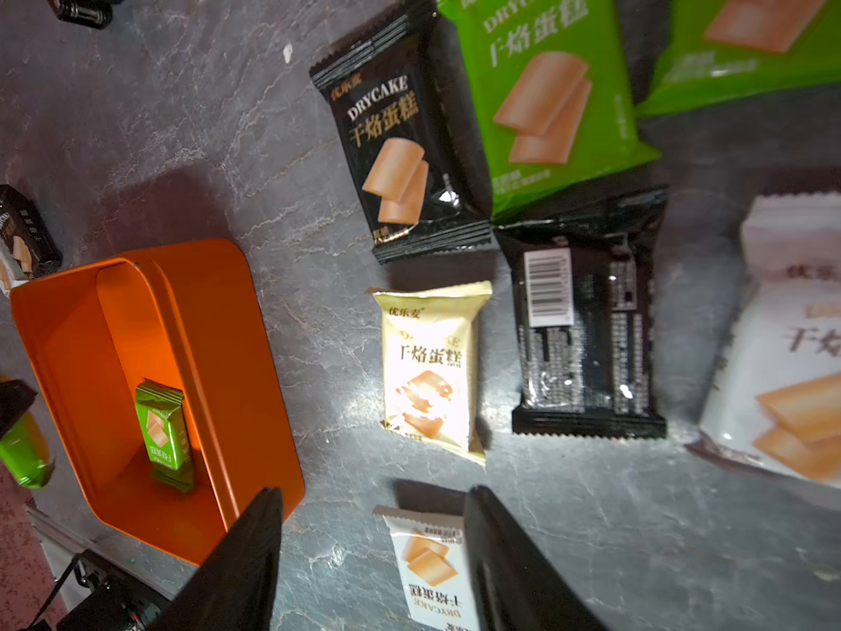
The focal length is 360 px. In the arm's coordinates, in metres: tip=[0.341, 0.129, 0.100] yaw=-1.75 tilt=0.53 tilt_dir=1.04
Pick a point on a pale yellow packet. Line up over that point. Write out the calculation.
Pale yellow packet: pixel (429, 332)
Going straight down, the gripper lands at: (453, 386)
Gap right in the picture ≈ -0.012 m
Gap up in the picture ≈ 0.022 m
Picture right, in the arm's axes = (cos(yaw), sin(yaw)) = (cos(-1.75), sin(-1.75)) = (-0.178, -0.984)
Picture up, in the arm's axes = (-sin(yaw), cos(yaw)) = (0.984, -0.178)
Move = gap right × picture right + gap up × picture up = -0.012 × (-0.178, -0.984) + 0.022 × (0.984, -0.178) = (0.024, 0.008) m
Target = tip + move = (0.341, 0.129) + (0.024, 0.008) = (0.365, 0.137) m
Length of the move = √(0.024² + 0.008²) = 0.025 m
Lined up to begin with (within 0.02 m)? 0.025 ≥ 0.02, so no
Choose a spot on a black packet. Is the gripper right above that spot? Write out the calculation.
Black packet: pixel (580, 257)
Going straight down, the gripper lands at: (453, 386)
Gap right in the picture ≈ 0.040 m
Gap up in the picture ≈ 0.057 m
Picture right, in the arm's axes = (cos(yaw), sin(yaw)) = (cos(-1.75), sin(-1.75)) = (-0.178, -0.984)
Picture up, in the arm's axes = (-sin(yaw), cos(yaw)) = (0.984, -0.178)
Move = gap right × picture right + gap up × picture up = 0.040 × (-0.178, -0.984) + 0.057 × (0.984, -0.178) = (0.049, -0.050) m
Target = tip + move = (0.341, 0.129) + (0.049, -0.050) = (0.390, 0.079) m
Length of the move = √(0.049² + (-0.050)²) = 0.070 m
Lined up (within 0.02 m)? 0.070 ≥ 0.02, so no
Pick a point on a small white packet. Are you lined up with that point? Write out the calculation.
Small white packet: pixel (429, 537)
Going straight down, the gripper lands at: (453, 386)
Gap right in the picture ≈ -0.008 m
Gap up in the picture ≈ -0.086 m
Picture right, in the arm's axes = (cos(yaw), sin(yaw)) = (cos(-1.75), sin(-1.75)) = (-0.178, -0.984)
Picture up, in the arm's axes = (-sin(yaw), cos(yaw)) = (0.984, -0.178)
Move = gap right × picture right + gap up × picture up = -0.008 × (-0.178, -0.984) + (-0.086) × (0.984, -0.178) = (-0.083, 0.023) m
Target = tip + move = (0.341, 0.129) + (-0.083, 0.023) = (0.258, 0.152) m
Length of the move = √((-0.083)² + 0.023²) = 0.086 m
Lined up (within 0.02 m)? 0.086 ≥ 0.02, so no
